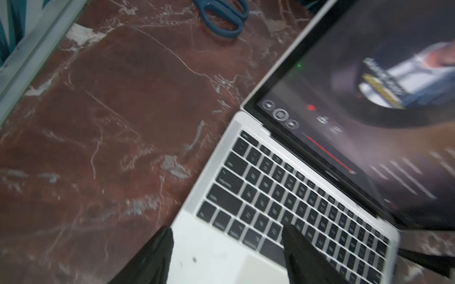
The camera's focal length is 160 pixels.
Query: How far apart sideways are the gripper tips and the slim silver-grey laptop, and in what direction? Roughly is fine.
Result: 125 mm right
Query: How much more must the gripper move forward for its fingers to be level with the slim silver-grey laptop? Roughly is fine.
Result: 97 mm
